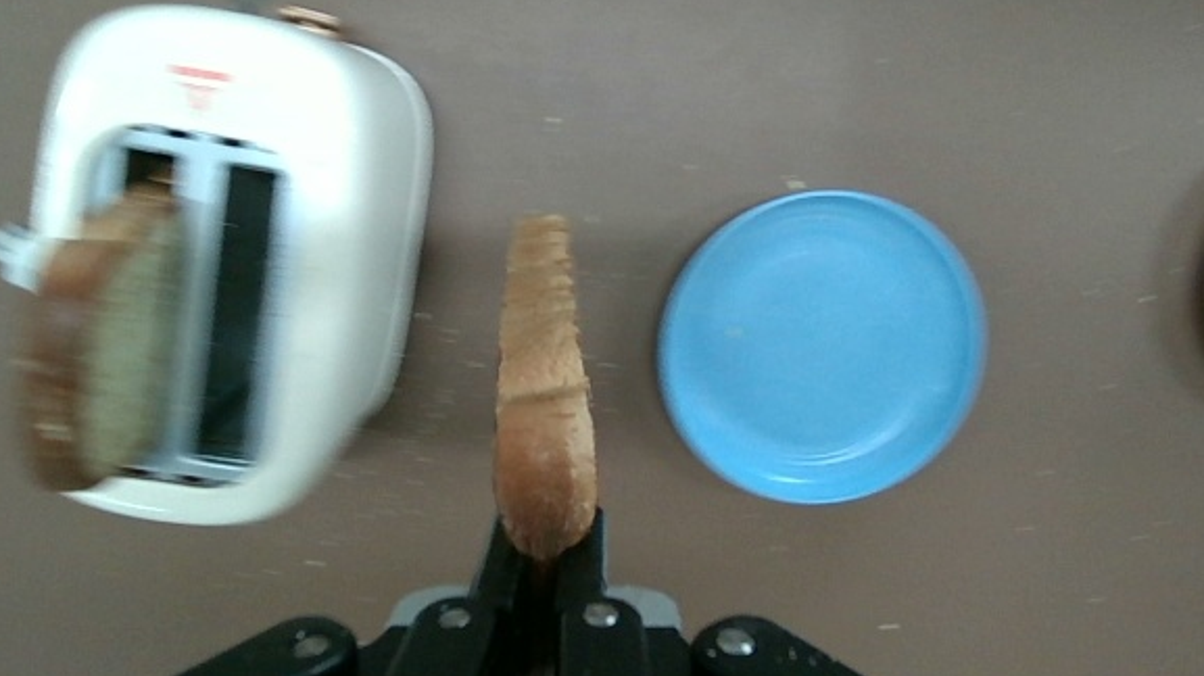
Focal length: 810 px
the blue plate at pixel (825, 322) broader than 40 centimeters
No.
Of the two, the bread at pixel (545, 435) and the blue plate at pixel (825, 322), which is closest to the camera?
bread
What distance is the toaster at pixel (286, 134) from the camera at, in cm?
32.6
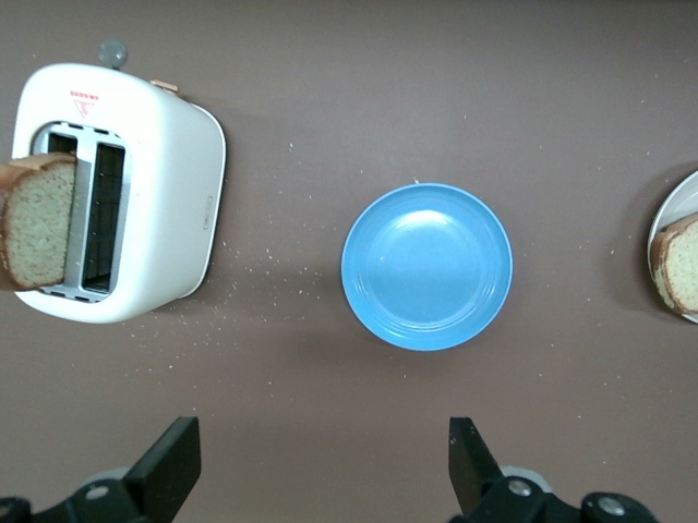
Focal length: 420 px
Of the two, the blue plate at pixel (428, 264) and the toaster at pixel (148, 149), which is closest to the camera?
toaster
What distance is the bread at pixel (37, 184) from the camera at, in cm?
31.6
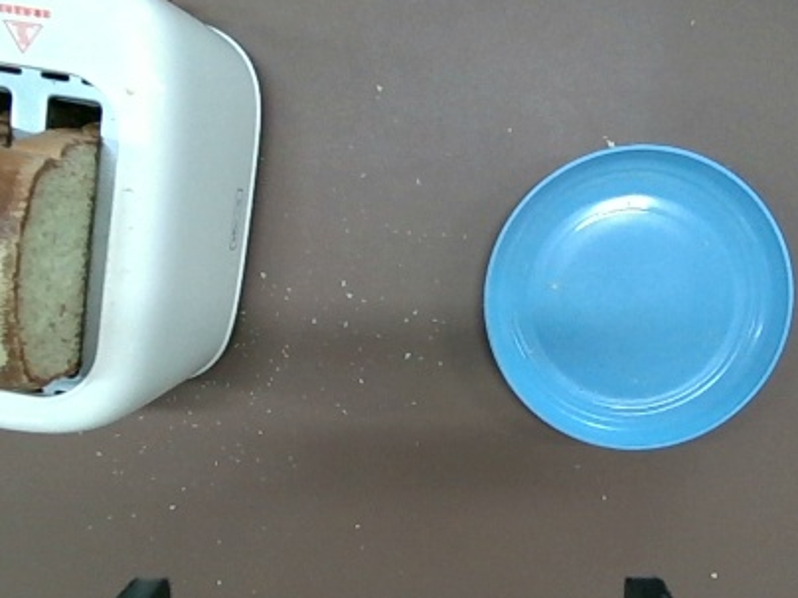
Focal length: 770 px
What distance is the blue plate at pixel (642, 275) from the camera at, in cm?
50.8
